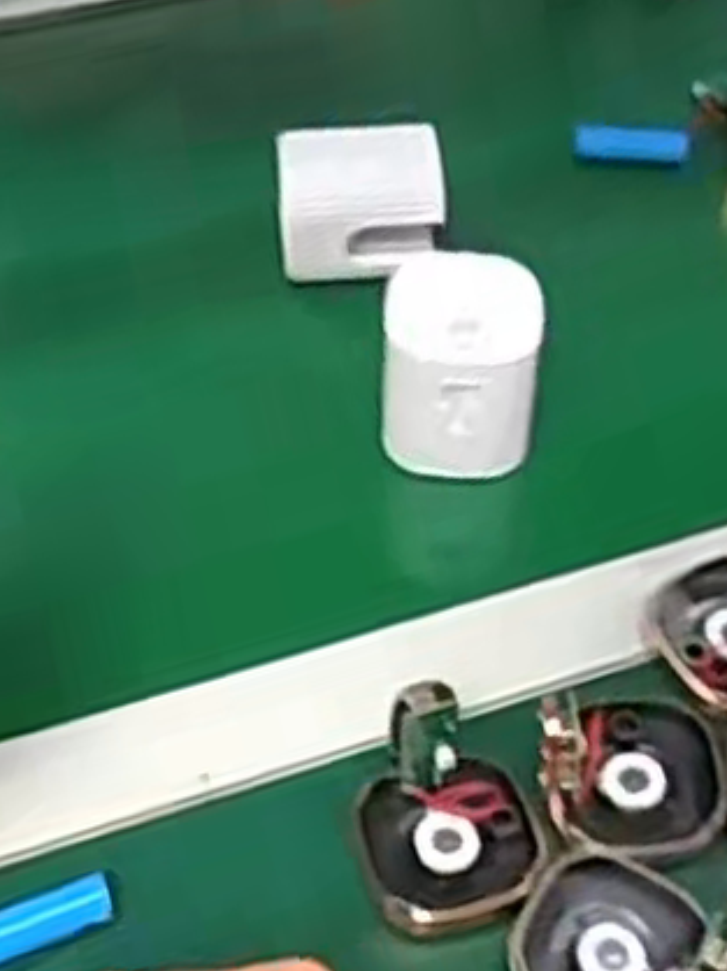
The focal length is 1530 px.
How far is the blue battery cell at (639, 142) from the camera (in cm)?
69.2
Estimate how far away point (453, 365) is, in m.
0.528
